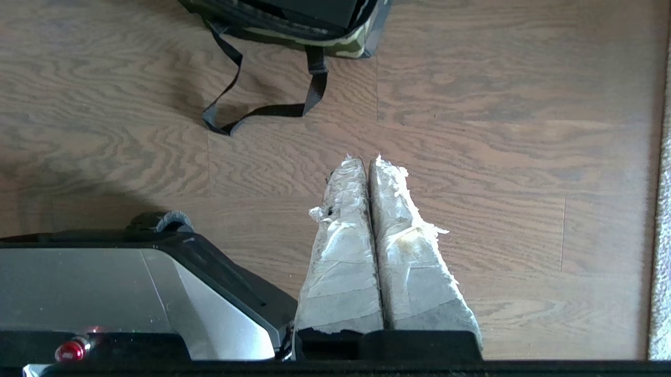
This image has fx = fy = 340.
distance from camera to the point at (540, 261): 581 mm
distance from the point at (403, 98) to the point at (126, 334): 507 mm
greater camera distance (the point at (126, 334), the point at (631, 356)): the point at (631, 356)
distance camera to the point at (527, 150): 561 mm
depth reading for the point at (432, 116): 567 mm
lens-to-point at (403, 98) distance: 568 mm
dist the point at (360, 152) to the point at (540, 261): 362 mm
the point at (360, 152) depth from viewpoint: 581 mm
